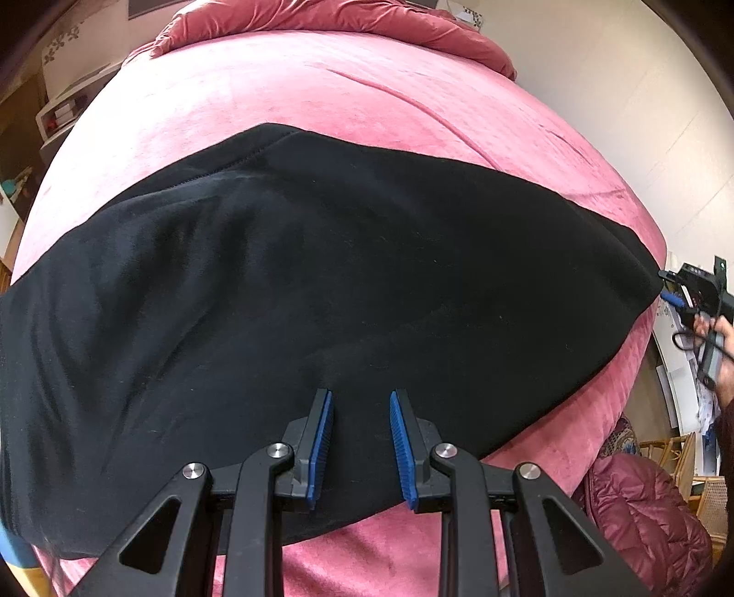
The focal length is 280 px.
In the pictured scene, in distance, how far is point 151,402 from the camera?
0.105 m

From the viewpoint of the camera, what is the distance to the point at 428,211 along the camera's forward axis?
18.2cm

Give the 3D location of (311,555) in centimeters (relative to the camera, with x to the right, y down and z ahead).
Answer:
(-2.3, 11.1, 9.7)

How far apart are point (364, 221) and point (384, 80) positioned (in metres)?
0.345

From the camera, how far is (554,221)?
0.708 ft

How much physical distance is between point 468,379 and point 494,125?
40.6 cm

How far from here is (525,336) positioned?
16.8 cm

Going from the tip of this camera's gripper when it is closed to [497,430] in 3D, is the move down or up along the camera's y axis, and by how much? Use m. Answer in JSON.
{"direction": "down", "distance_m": 0.028}

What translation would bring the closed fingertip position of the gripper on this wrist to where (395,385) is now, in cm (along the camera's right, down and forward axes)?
(1.7, -0.3, 0.3)

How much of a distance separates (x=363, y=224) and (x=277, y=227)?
5.2cm

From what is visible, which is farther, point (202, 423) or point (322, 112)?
point (322, 112)

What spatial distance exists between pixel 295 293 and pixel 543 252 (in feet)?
0.664

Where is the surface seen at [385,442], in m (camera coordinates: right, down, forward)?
(0.011, 0.056, 0.120)

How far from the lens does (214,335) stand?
123mm

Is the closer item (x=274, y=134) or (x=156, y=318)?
(x=156, y=318)

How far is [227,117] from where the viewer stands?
0.206 m

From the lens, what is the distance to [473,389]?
0.144 meters

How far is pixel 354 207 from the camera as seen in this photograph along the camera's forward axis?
16.8cm

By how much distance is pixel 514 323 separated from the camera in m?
0.170

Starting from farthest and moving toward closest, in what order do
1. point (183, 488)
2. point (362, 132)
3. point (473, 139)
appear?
1. point (473, 139)
2. point (362, 132)
3. point (183, 488)

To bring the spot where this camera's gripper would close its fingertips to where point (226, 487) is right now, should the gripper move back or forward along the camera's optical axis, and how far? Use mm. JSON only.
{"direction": "back", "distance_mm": 69}

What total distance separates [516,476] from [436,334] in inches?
3.82

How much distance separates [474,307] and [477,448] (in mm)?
84

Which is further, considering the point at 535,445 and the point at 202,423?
the point at 535,445

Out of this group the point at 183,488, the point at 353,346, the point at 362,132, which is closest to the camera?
the point at 183,488

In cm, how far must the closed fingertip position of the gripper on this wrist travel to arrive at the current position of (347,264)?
6.9

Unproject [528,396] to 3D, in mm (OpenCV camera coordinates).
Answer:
(106, 48, 151)
